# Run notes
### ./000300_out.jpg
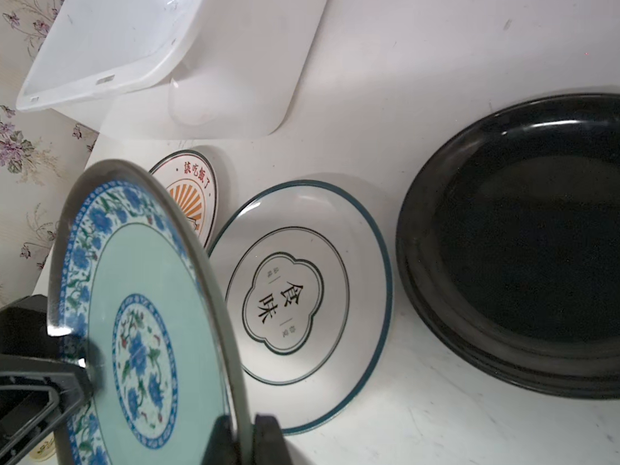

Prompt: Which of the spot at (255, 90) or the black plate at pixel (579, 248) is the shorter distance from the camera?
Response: black plate at pixel (579, 248)

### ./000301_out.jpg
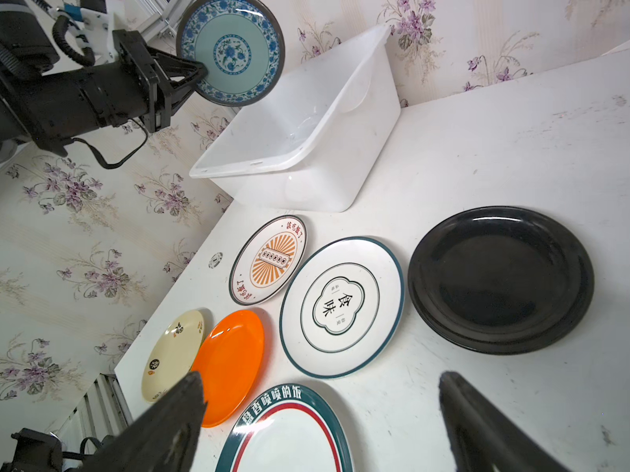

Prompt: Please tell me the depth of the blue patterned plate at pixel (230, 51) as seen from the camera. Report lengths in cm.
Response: 38.6

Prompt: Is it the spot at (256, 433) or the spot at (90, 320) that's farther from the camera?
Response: spot at (90, 320)

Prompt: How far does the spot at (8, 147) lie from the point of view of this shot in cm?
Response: 26.5

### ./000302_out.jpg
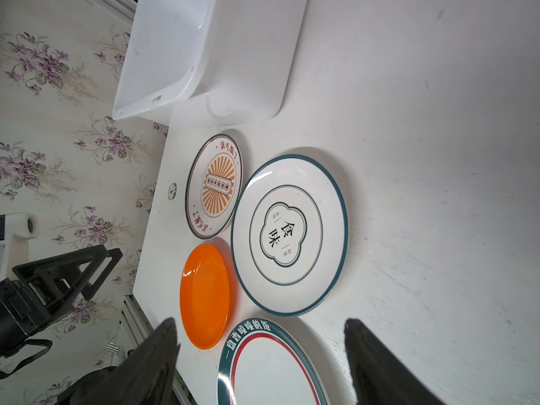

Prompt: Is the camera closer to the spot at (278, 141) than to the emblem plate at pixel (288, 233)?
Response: No.

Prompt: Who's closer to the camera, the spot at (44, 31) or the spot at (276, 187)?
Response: spot at (276, 187)

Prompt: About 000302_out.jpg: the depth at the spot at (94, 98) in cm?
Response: 56.5

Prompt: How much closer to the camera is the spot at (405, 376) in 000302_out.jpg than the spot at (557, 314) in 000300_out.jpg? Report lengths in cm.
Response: 14.8

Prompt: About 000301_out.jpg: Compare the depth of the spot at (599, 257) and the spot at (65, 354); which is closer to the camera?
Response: spot at (599, 257)

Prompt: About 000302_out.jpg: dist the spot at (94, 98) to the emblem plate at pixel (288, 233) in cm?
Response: 62.7

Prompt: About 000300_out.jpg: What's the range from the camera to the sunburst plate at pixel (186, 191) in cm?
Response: 41.0

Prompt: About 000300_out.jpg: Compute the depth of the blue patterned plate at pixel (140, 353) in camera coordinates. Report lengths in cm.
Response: 14.0

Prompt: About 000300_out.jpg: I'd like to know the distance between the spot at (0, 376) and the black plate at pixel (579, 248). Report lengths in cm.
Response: 28.5

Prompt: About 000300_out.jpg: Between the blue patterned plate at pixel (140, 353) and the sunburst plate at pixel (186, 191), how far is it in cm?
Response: 29.4

